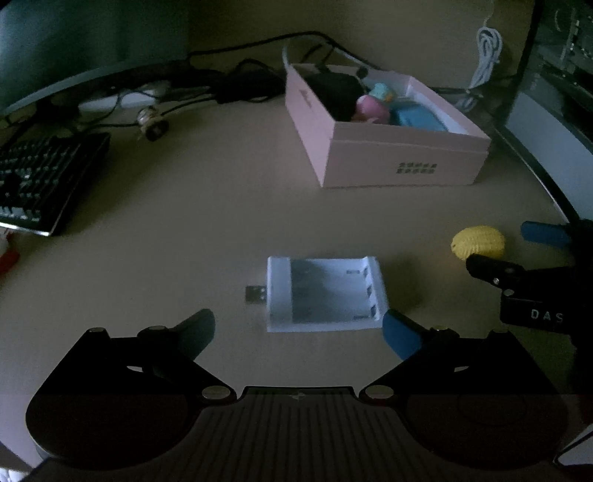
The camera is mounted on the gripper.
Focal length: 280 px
Which is farther away in this picture, the dim desk at pixel 208,208 or the white battery charger at pixel 326,293?
the dim desk
Estimate the distance that separates the white battery charger at pixel 326,293 and the dim desk at pixel 208,208. I need it in meters.
0.124 m
Guess the length of the white battery charger at pixel 326,293. I need it in meters.
0.074 m
